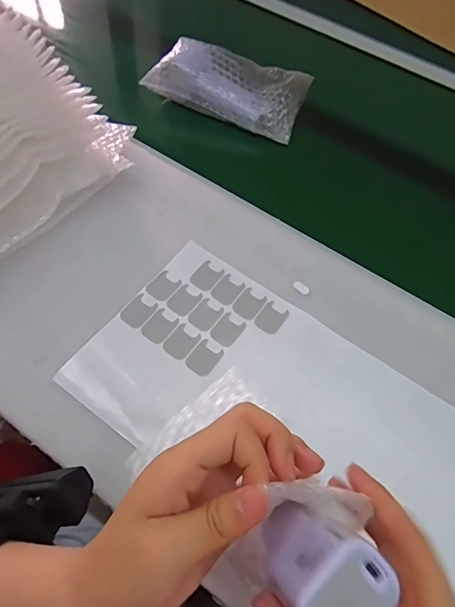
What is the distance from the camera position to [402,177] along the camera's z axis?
578 millimetres

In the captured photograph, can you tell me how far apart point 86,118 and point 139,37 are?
2.176 feet

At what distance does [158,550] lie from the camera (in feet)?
0.565

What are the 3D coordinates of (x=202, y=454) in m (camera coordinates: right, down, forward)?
(-0.011, 0.068, 0.190)

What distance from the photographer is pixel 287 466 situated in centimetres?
19.5

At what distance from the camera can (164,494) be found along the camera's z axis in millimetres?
183

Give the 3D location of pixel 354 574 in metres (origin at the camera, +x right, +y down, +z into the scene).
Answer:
(0.048, 0.102, 0.159)

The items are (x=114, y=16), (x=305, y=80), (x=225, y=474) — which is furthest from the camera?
(x=114, y=16)

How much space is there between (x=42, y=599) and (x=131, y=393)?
0.182 metres

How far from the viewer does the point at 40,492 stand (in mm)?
260

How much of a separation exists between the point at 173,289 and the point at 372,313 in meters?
0.220

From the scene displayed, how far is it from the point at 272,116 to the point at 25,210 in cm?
32.7

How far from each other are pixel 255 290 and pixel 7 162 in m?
0.266

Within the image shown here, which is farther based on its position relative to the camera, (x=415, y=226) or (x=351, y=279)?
(x=415, y=226)

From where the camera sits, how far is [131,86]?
3.454 ft

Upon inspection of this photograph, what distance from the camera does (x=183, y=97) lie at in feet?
1.880

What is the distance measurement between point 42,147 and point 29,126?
0.023 metres

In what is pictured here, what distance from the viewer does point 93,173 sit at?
43.7 cm

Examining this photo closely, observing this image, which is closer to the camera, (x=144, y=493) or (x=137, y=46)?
(x=144, y=493)

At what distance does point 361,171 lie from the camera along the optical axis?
0.572 m

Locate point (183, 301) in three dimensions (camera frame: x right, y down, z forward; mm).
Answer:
(-44, -2, 419)

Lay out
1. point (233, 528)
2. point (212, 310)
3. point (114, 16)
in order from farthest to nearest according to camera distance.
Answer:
point (114, 16) > point (212, 310) > point (233, 528)

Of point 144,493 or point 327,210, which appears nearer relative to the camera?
point 144,493
